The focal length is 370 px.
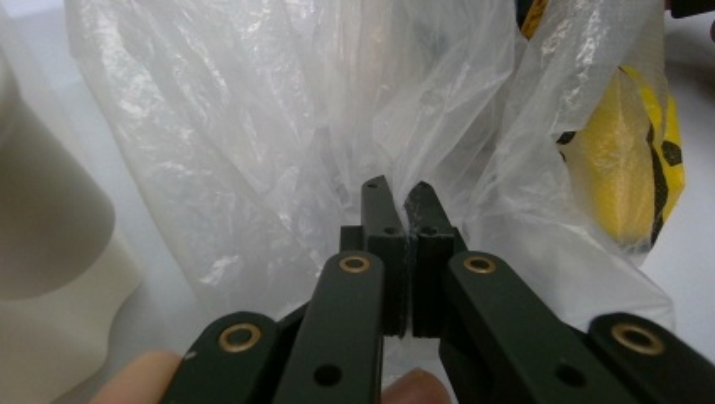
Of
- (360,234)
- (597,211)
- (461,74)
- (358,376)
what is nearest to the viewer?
(358,376)

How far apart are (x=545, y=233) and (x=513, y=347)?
67mm

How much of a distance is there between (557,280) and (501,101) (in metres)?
0.071

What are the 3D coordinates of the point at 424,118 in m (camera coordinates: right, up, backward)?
(0.024, 0.031, -0.134)

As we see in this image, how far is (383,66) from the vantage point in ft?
0.512

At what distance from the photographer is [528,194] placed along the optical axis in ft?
0.391

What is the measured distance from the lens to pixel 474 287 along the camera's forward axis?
0.064 m

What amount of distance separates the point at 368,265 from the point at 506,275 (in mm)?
26

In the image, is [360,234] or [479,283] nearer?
[479,283]

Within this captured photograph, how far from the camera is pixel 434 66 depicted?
14.9 centimetres

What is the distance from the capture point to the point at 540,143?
12.5 cm

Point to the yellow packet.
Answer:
(626,169)

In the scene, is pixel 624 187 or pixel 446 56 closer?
pixel 624 187

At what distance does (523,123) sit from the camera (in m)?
0.128

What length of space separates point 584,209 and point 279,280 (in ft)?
0.322

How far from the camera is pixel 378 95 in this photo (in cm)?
15.1

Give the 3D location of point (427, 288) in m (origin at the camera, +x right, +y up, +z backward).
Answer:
(0.015, -0.019, -0.078)

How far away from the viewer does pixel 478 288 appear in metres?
0.064
